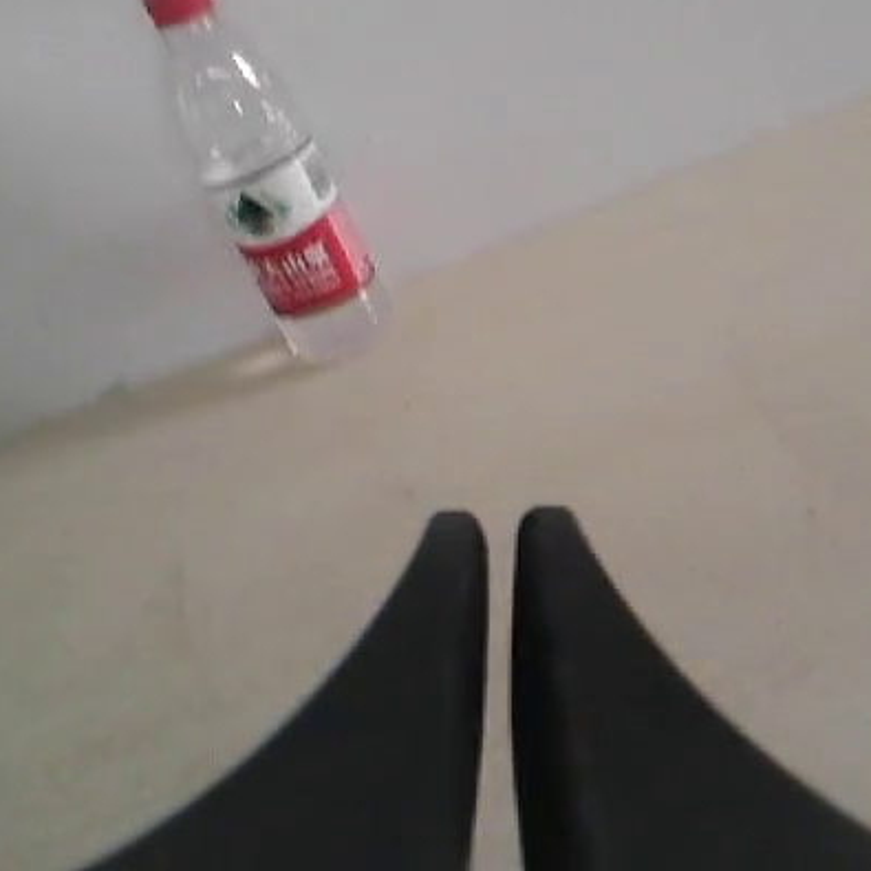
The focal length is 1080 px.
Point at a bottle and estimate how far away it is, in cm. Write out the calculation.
Pixel: (270, 186)
Opposite edges: (209, 194), (312, 138)
Size in pixels = sqrt((312 - 209)^2 + (194 - 138)^2) = 117 px
Physical size ≈ 6.1 cm
Depth = focal length * physical size / size in pixels = 1080 * 6.1 / 117 = 56.3 cm
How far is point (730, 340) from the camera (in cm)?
51.0
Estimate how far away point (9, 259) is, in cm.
64.1
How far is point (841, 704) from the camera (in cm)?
32.9
